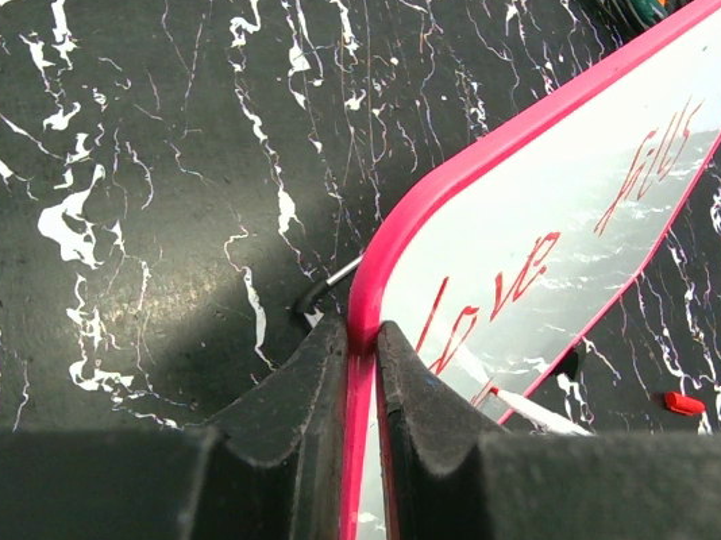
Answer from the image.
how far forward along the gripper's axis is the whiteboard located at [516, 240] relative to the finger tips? ~4.1 cm
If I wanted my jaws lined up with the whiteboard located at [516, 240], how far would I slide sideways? Right 4.9 cm
